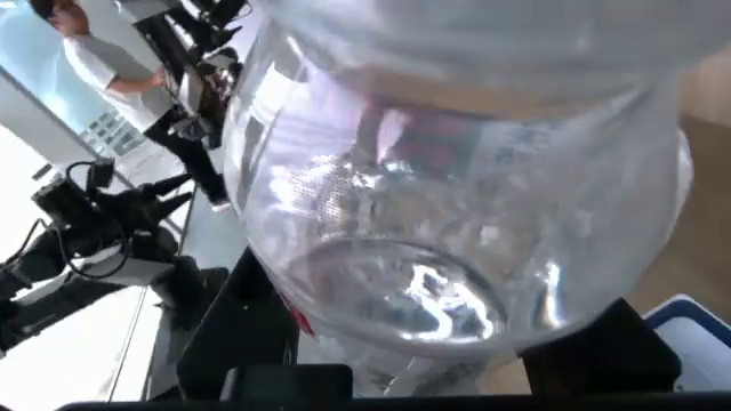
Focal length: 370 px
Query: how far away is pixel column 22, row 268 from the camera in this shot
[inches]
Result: About 23.4 inches.
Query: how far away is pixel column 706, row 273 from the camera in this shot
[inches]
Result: About 15.2 inches.
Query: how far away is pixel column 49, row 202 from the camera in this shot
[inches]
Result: About 23.1 inches.
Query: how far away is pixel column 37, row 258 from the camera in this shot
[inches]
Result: About 23.6 inches.
